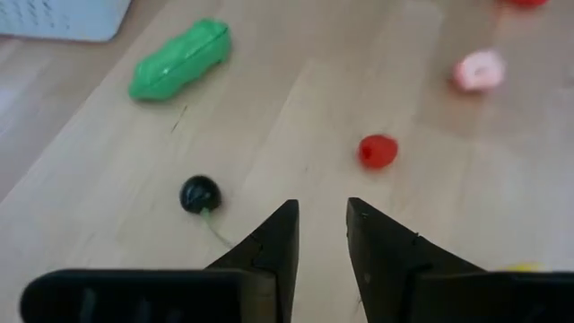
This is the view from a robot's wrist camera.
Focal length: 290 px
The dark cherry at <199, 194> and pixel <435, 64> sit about 21.0 cm from each other.
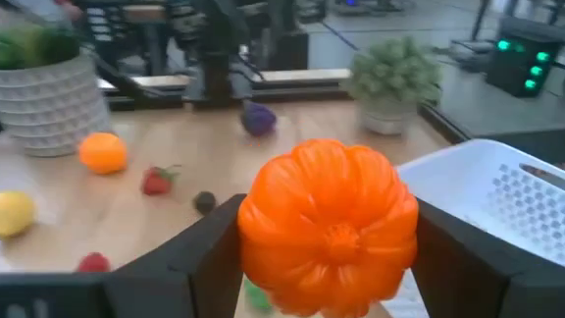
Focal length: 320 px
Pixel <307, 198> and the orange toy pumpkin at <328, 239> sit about 1.2 cm from each other.
